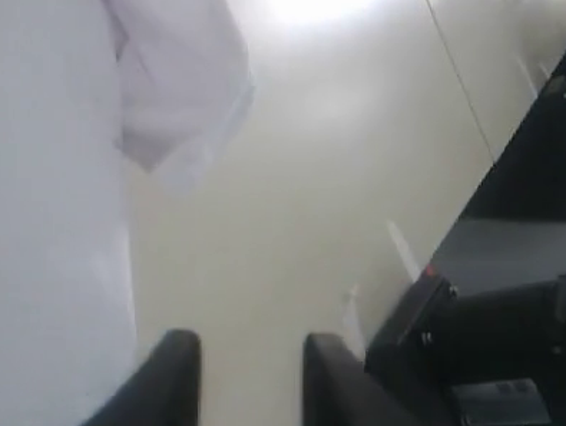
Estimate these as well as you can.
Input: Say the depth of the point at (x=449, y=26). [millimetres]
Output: Around 811 millimetres.
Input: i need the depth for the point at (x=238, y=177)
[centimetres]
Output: 42.5 centimetres from the camera.
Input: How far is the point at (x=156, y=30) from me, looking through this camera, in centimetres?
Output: 40.4 centimetres from the camera.
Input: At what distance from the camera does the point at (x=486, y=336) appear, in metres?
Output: 0.490 metres, roughly.
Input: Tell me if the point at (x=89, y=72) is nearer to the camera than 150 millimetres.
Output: nope
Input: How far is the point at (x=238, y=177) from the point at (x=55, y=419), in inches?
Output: About 7.4 inches, straight-line.
